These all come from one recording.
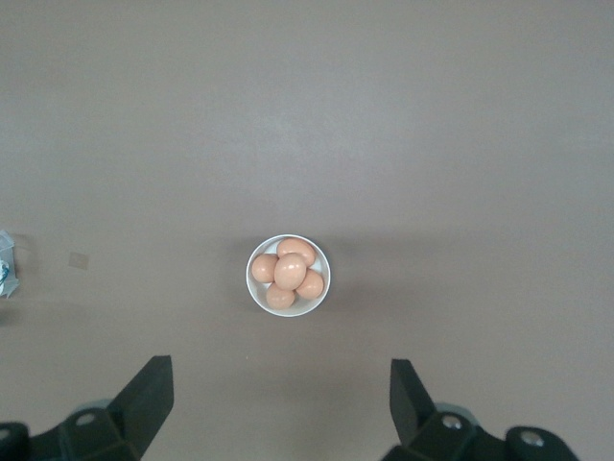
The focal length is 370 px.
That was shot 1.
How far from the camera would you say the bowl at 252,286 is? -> 21.3 in.
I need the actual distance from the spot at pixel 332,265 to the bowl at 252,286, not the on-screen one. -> 4.9 in.
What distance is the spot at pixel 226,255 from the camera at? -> 22.5 in.
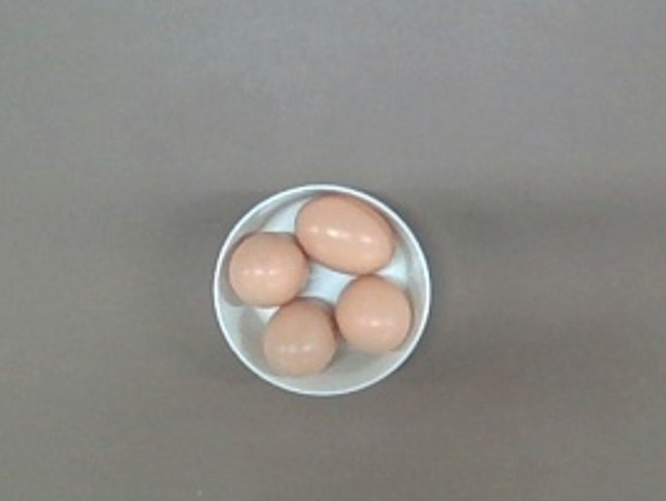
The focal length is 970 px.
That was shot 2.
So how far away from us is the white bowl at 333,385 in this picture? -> 21.8 in.
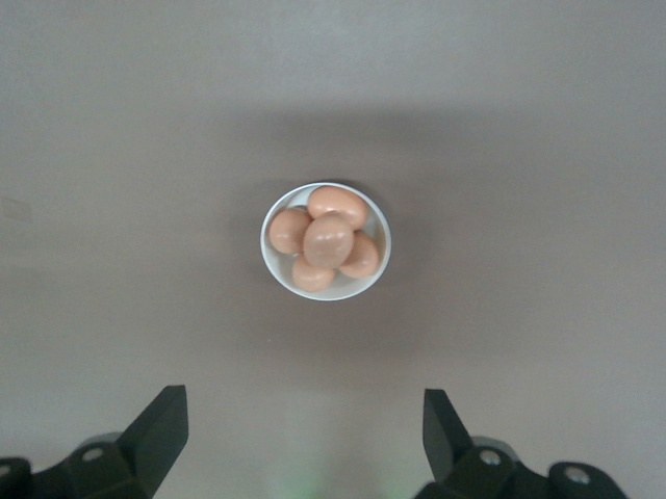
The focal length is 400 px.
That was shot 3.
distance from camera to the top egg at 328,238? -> 14.2 in.
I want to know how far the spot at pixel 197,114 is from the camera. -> 14.9 in.
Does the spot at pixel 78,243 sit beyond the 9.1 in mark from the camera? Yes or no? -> Yes.
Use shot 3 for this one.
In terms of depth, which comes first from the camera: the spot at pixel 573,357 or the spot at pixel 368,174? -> The spot at pixel 368,174.
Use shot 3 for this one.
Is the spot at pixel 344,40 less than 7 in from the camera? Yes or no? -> No.
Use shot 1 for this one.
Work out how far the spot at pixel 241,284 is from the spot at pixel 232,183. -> 6.1 in.
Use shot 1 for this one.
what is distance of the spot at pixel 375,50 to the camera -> 20.8 in.
